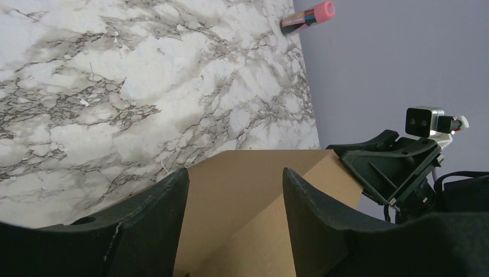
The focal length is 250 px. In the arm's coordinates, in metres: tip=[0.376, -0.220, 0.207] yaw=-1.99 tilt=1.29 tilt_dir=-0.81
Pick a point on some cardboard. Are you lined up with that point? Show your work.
Cardboard: at (234, 240)
Spot straight below the gripper: (94, 184)
Offset right in the picture ≈ 0.016 m
Offset up in the picture ≈ -0.041 m
Picture right, in the arm's axes = (cos(yaw), sin(yaw)) = (cos(-1.99), sin(-1.99)) = (-0.407, -0.913)
Picture up, in the arm's axes = (-sin(yaw), cos(yaw)) = (0.913, -0.407)
Move = offset right * picture right + offset up * picture up = 0.016 * (-0.407, -0.913) + (-0.041) * (0.913, -0.407) = (-0.044, 0.002) m
Target = tip + move = (0.376, -0.220) + (-0.044, 0.002) = (0.332, -0.218) m
Distance to move = sqrt((-0.044)^2 + 0.002^2) = 0.044 m
Lined up (within 0.02 m)? 0.044 >= 0.02, so no
